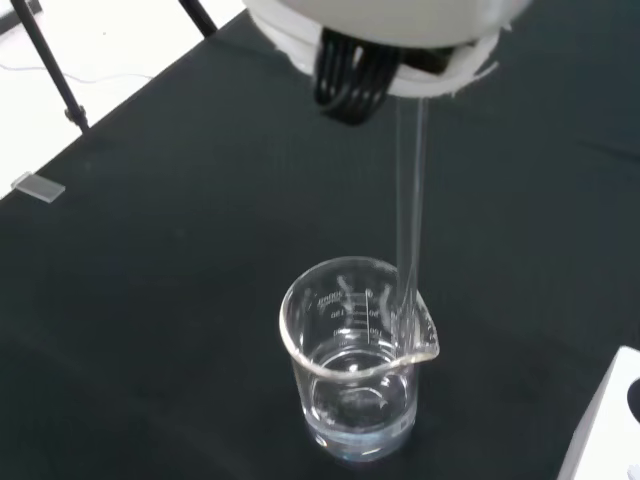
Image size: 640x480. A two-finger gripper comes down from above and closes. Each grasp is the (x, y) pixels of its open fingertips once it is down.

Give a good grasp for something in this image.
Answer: [[268, 351], [451, 340]]

